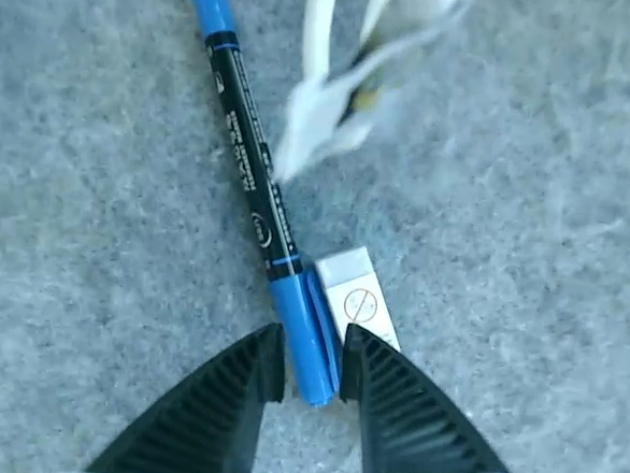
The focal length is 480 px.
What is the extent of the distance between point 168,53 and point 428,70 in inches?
3.26

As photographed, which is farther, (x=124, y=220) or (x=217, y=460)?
(x=124, y=220)

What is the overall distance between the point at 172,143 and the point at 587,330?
0.15 m

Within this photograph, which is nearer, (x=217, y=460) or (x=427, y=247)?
(x=217, y=460)

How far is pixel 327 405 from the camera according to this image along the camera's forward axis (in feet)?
0.51

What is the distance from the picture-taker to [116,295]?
14.9cm

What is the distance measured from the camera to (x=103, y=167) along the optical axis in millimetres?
149

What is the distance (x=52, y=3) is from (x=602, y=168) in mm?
183

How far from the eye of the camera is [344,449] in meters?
0.16

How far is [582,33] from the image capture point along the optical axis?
0.17m

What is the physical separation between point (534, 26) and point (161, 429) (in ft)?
0.54

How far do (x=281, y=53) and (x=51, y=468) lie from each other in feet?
0.48

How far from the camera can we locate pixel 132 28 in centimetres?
15.1

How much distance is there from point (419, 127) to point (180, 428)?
11.6 centimetres

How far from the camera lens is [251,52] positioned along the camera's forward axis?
15.4cm

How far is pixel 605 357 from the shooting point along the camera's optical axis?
16.3 centimetres

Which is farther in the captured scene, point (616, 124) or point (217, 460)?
point (616, 124)

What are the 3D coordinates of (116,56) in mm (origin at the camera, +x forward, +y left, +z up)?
(150, 60, 55)

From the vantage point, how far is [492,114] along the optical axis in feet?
0.53

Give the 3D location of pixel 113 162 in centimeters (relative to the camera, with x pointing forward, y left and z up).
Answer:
(14.9, 6.1, 2.2)

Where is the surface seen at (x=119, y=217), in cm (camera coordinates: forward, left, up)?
(14.9, 5.9, 0.6)
